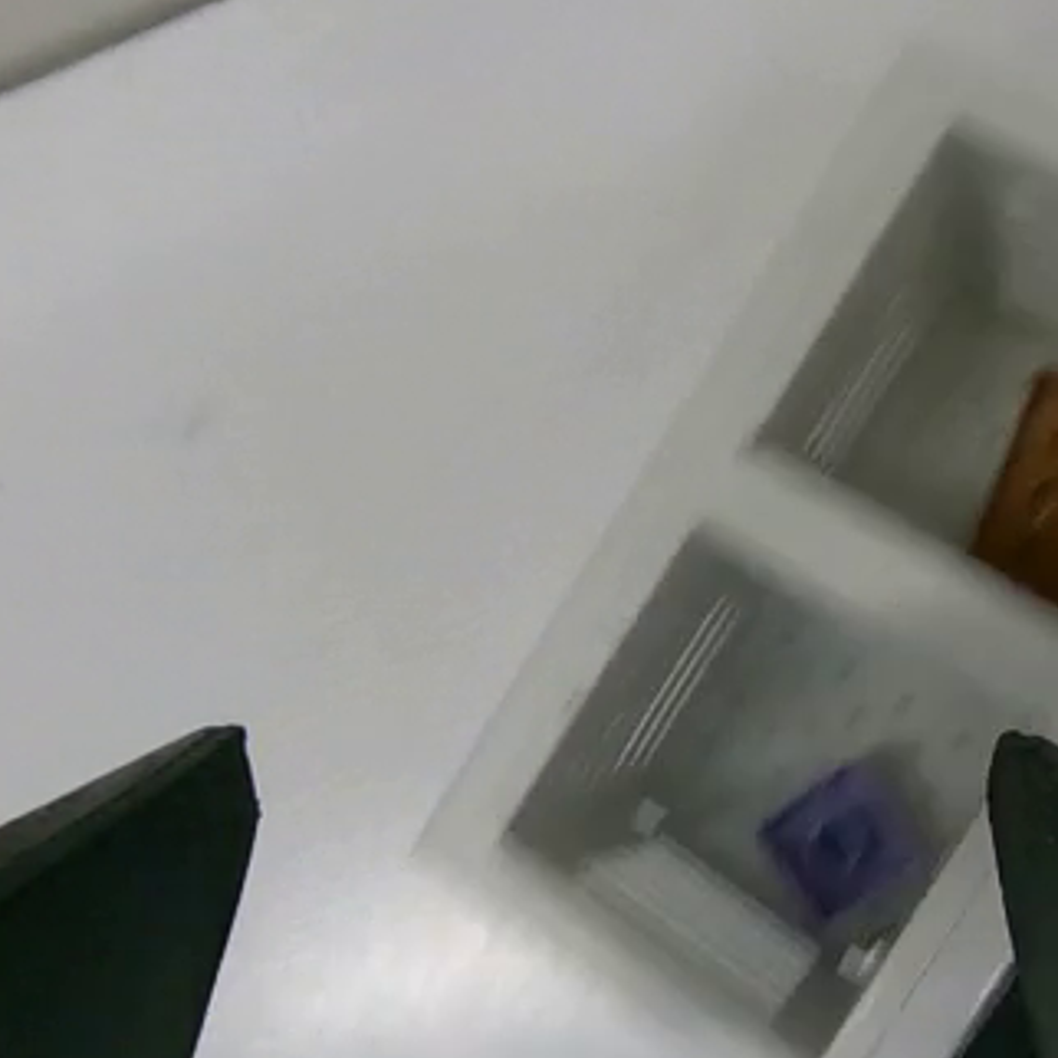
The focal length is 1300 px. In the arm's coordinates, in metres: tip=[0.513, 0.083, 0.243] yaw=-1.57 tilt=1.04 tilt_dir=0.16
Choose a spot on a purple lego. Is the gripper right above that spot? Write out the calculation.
Purple lego: at (846, 839)
Going straight down, the gripper lands at: (840, 782)
Gap right in the picture ≈ 0.002 m
Gap up in the picture ≈ -0.014 m
Picture right, in the arm's axes = (cos(yaw), sin(yaw)) = (cos(-1.57), sin(-1.57)) = (0.001, -1.000)
Picture up, in the arm's axes = (-sin(yaw), cos(yaw)) = (1.000, 0.001)
Move = gap right × picture right + gap up × picture up = 0.002 × (0.001, -1.000) + (-0.014) × (1.000, 0.001) = (-0.014, -0.002) m
Target = tip + move = (0.513, 0.083) + (-0.014, -0.002) = (0.499, 0.081) m
Length of the move = √((-0.014)² + (-0.002)²) = 0.014 m
Lined up (within 0.02 m)? 0.014 < 0.02, so yes
